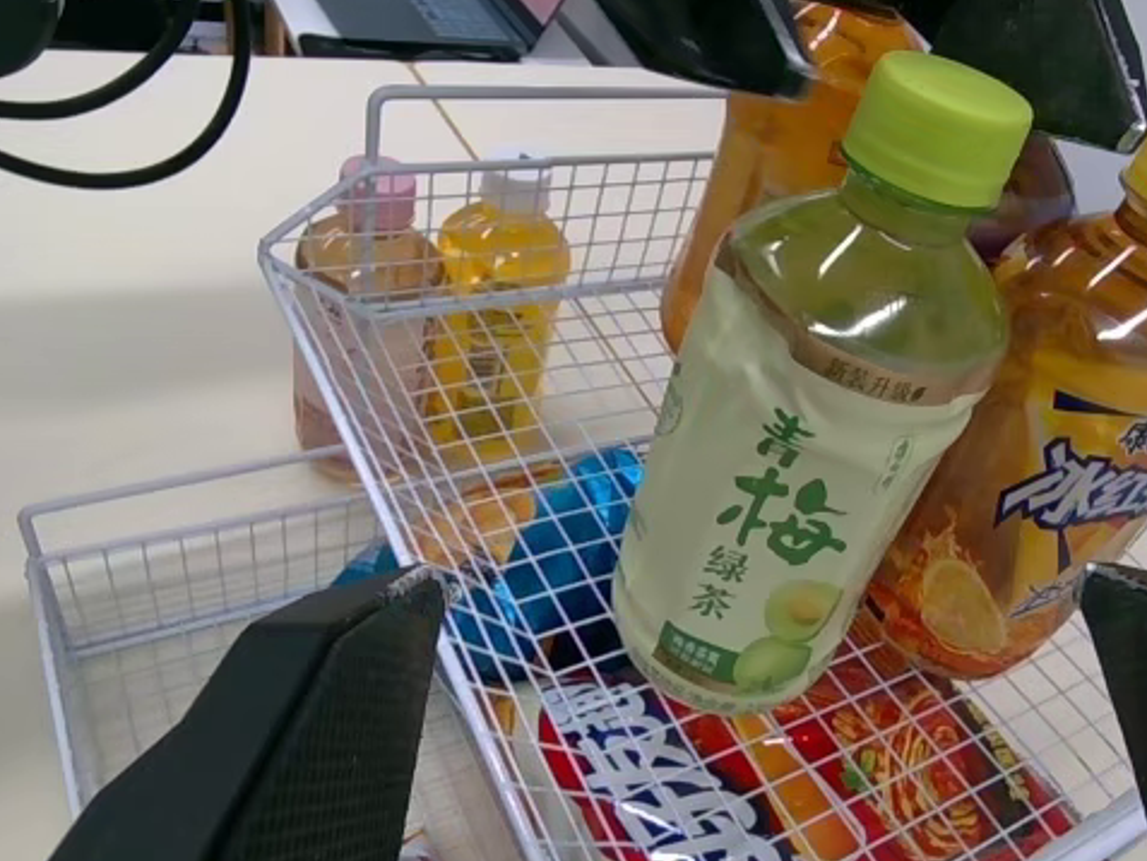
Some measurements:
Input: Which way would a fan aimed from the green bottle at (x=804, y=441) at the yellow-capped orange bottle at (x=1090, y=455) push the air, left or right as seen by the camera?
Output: right
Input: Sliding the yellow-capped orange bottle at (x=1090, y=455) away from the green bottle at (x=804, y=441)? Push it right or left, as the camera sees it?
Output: right
